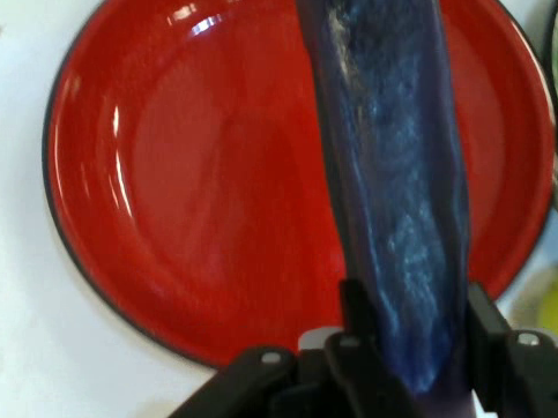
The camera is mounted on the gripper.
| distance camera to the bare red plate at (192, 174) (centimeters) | 36 |
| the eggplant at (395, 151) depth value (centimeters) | 16 |
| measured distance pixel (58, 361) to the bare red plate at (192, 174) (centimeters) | 11 |
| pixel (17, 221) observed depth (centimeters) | 36 |
